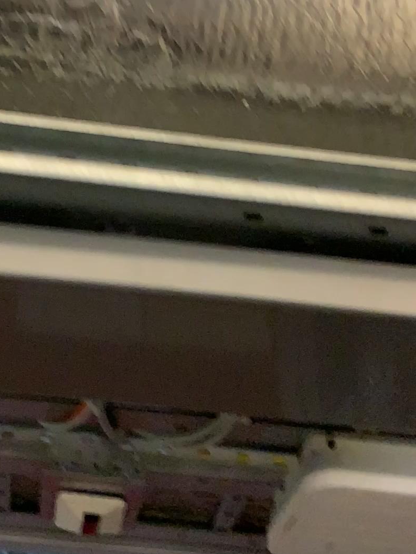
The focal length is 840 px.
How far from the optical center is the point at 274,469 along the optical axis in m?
1.03

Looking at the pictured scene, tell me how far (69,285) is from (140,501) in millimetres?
595

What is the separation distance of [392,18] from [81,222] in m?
0.35

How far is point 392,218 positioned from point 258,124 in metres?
0.14

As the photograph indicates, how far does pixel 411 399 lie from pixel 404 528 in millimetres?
292

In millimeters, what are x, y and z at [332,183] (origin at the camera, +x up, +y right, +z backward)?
(74, 98, -669)

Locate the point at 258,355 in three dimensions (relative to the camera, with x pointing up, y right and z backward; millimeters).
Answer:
(-65, 41, -708)

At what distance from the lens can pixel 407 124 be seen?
80 cm

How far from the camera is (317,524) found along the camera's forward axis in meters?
0.99

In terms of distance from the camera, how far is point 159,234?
67 centimetres

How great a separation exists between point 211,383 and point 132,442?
0.92ft

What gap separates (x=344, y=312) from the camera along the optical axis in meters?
0.66

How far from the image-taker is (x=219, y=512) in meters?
1.15

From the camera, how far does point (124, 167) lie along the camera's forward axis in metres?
0.65

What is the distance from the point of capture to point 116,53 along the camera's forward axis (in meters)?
0.76

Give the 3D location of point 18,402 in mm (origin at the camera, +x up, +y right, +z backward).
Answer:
(-130, -194, -860)

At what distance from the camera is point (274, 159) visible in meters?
0.68
